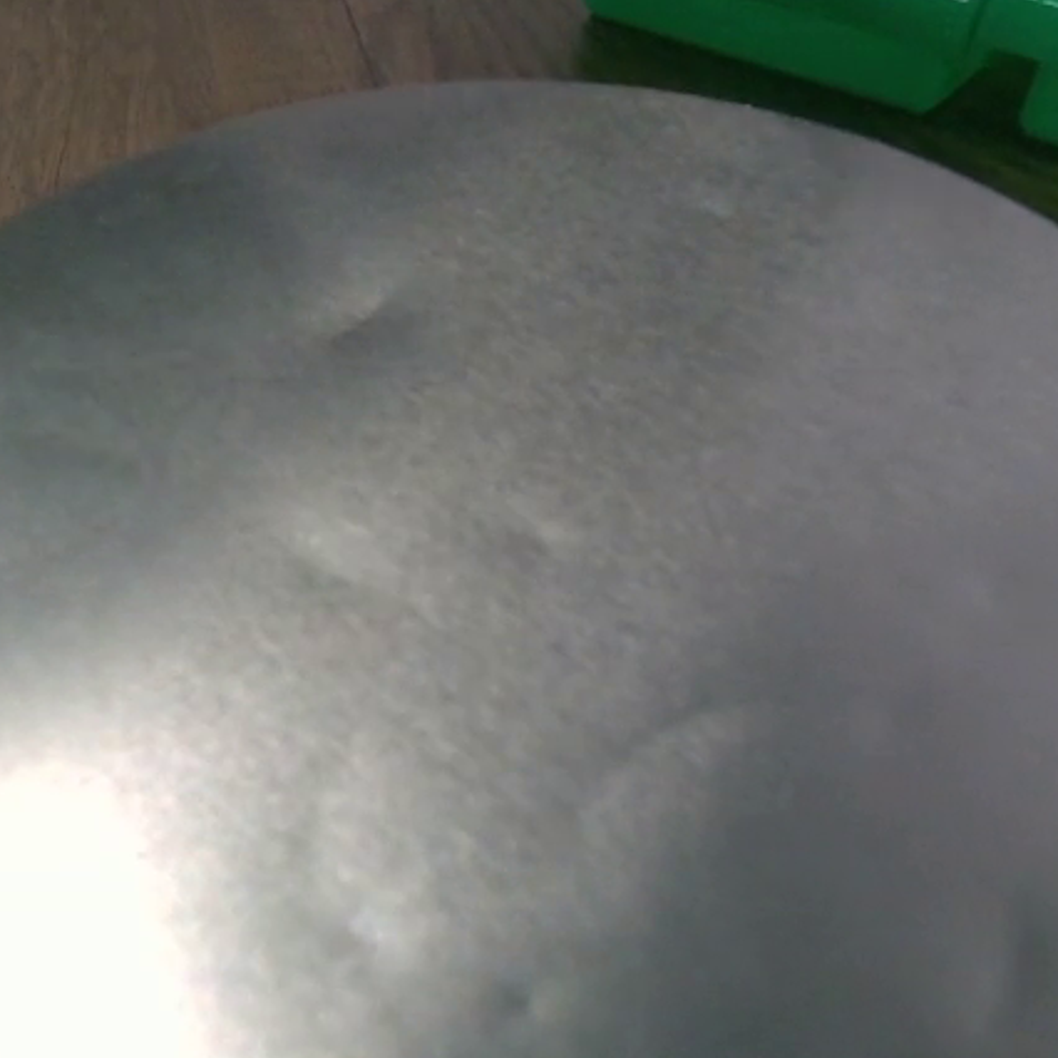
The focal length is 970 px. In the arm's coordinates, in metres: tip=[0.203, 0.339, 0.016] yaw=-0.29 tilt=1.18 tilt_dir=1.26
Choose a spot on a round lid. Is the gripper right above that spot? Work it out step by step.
Round lid: pixel (478, 624)
Spot straight below the gripper: (507, 923)
Offset right in the image ≈ -0.004 m
Offset up in the image ≈ -0.012 m, ignoring height (the point only appears above the landing spot because of the viewpoint)
Image right, in the arm's axes = (cos(yaw), sin(yaw)) = (cos(-0.29), sin(-0.29)) = (0.958, -0.286)
Image up, in the arm's axes = (-sin(yaw), cos(yaw)) = (0.286, 0.958)
Move = offset right × image right + offset up × image up = -0.004 × (0.958, -0.286) + (-0.012) × (0.286, 0.958) = (-0.007, -0.010) m
Target = tip + move = (0.203, 0.339) + (-0.007, -0.010) = (0.196, 0.329) m
Distance to move = √((-0.007)² + (-0.010)²) = 0.012 m
Lined up (within 0.02 m)? 0.012 < 0.02, so yes
